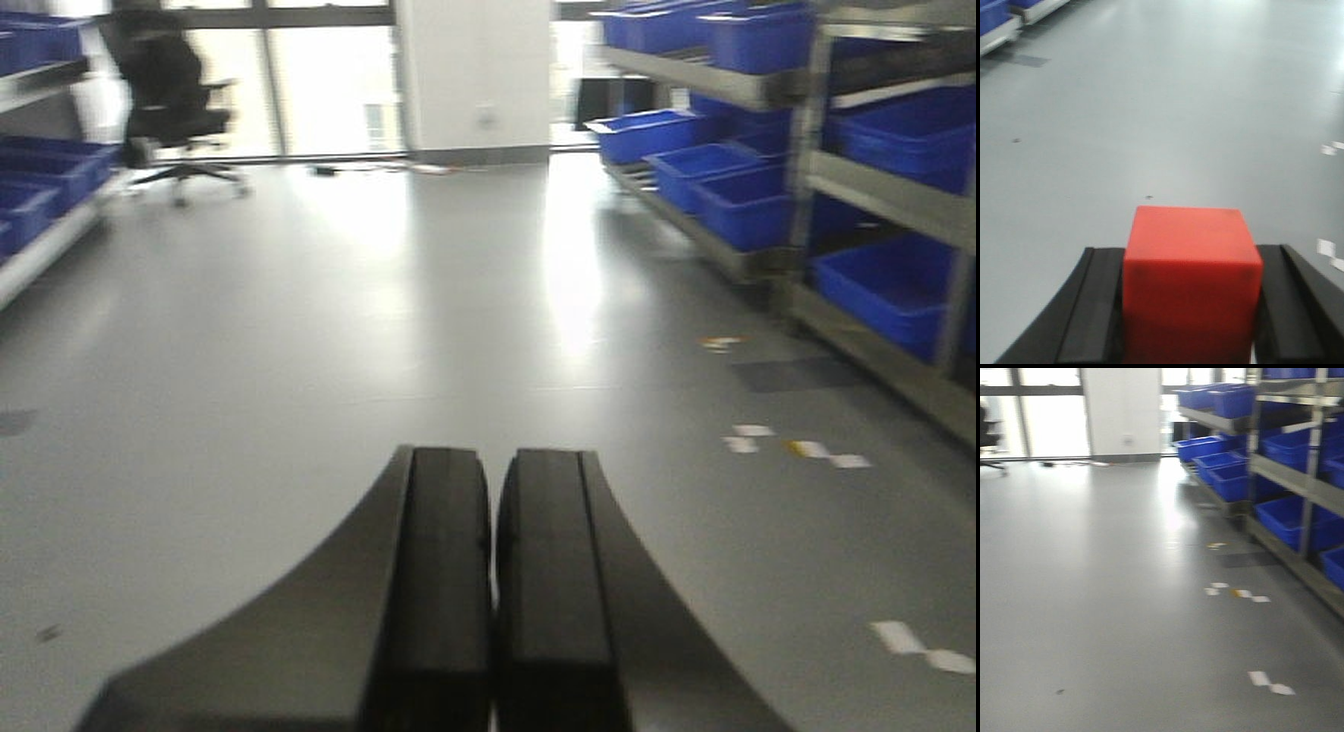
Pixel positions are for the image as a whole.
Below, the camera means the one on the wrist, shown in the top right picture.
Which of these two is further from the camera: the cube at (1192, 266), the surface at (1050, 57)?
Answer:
the surface at (1050, 57)
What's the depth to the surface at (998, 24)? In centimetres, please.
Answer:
223.1 centimetres
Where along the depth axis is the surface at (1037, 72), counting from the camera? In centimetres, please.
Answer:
229.1 centimetres
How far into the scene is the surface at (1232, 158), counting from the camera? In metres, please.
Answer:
1.673 metres
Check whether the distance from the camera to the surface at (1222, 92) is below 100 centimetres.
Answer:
nope
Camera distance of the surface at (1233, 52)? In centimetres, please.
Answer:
240.4 centimetres
